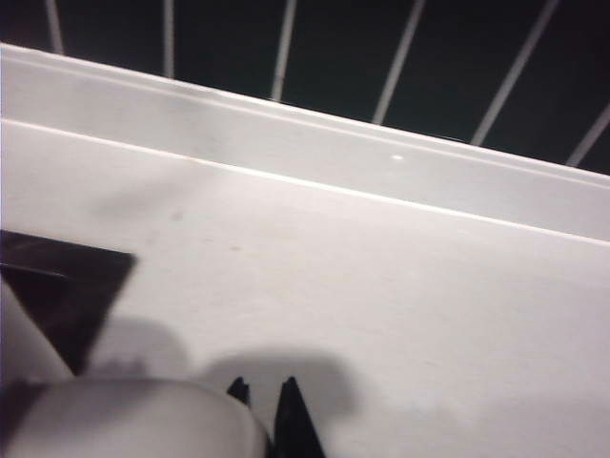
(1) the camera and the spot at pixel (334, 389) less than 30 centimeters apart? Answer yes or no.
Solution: yes
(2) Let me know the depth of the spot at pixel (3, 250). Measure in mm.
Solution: 239 millimeters
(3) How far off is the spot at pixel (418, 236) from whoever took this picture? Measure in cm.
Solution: 32.8 centimeters
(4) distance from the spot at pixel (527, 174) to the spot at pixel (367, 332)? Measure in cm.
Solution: 17.8 centimeters
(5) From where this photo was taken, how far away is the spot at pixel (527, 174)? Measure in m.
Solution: 0.325 meters
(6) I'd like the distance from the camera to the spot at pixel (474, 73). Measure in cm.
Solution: 29.0 centimeters
